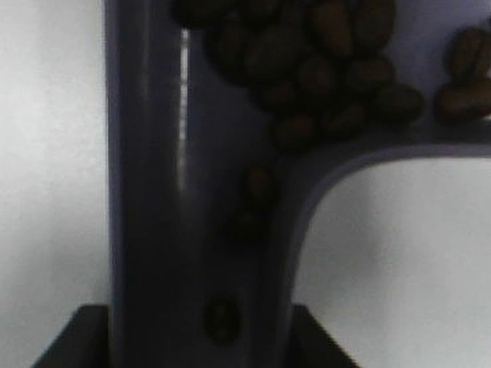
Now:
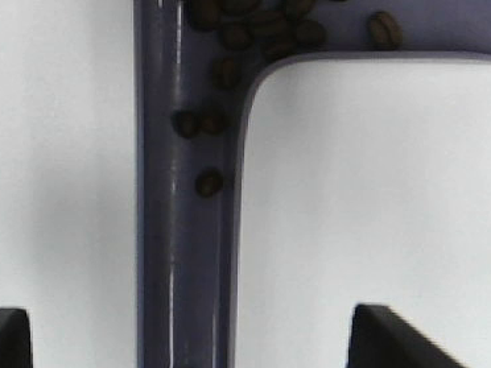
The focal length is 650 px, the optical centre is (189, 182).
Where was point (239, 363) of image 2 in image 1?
out of view
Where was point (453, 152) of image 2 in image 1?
out of view
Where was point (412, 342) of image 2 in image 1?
on the gripper
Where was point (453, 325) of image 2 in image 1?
out of view
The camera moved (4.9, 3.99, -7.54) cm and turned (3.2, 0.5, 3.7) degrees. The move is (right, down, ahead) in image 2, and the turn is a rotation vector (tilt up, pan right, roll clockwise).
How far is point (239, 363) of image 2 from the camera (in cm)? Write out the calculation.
In image 1: out of view, so can't triangulate
Estimated depth ≈ 21.5 cm
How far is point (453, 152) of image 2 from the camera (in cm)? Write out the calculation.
In image 1: out of view, so can't triangulate
Estimated depth ≈ 20.7 cm
